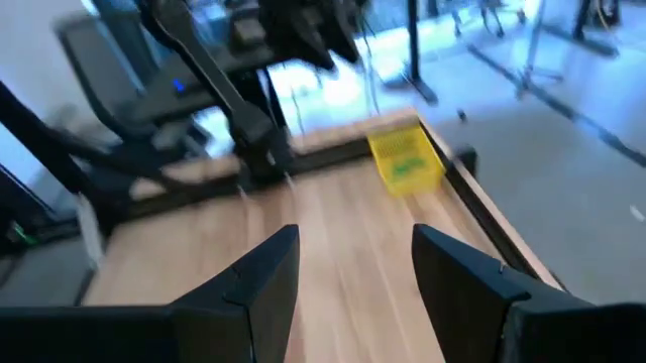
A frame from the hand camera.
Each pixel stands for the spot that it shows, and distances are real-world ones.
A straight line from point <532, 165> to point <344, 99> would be 1.5 m long.
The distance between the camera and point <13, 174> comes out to 2.2 m.
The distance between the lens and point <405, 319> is 0.5 m.
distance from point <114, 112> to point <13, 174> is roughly 1.3 m
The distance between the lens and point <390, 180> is 0.7 m.
